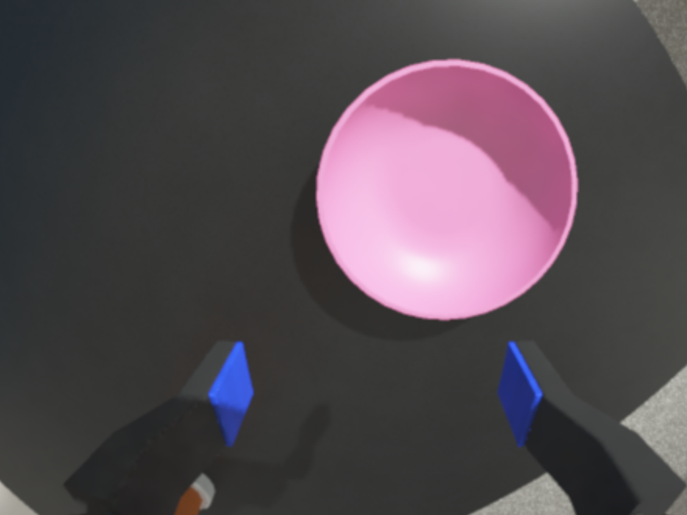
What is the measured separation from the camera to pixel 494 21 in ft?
0.617

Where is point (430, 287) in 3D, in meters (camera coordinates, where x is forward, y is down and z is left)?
(0.237, 0.020, -0.055)

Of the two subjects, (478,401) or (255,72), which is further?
(478,401)

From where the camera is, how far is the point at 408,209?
235 millimetres

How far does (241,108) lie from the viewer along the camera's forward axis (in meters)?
0.224

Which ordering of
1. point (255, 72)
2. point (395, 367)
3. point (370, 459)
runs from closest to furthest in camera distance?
1. point (255, 72)
2. point (395, 367)
3. point (370, 459)

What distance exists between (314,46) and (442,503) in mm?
458

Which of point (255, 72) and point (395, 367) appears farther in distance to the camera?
point (395, 367)

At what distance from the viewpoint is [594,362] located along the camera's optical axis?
0.272 m

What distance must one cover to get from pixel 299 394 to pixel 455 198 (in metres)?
0.203

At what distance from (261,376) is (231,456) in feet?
0.432

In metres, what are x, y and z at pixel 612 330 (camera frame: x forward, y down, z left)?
(0.259, 0.064, -0.228)

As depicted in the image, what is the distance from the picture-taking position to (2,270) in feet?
0.984

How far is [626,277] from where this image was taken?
0.240m

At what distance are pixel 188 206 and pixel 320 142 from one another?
4.17 inches

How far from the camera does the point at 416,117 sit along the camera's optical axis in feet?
0.690

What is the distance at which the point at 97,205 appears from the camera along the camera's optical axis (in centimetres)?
25.9

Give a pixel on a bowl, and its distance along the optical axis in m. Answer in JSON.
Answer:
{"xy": [447, 189], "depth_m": 0.228}
